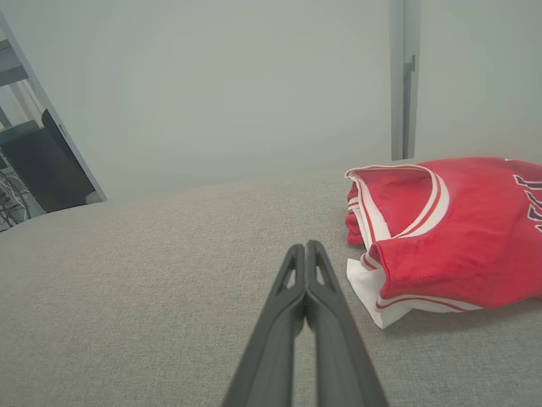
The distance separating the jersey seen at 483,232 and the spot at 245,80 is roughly 69.8 centimetres.
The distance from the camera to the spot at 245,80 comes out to 76.1 centimetres.
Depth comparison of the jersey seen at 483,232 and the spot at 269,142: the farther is the spot at 269,142.
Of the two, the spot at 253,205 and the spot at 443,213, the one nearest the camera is the spot at 443,213.
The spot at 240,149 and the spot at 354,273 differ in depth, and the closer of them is the spot at 354,273.
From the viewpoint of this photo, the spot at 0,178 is 122.5 centimetres away.
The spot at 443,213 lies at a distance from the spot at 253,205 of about 27.4 centimetres.
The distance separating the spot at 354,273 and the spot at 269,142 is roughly 64.0 centimetres.
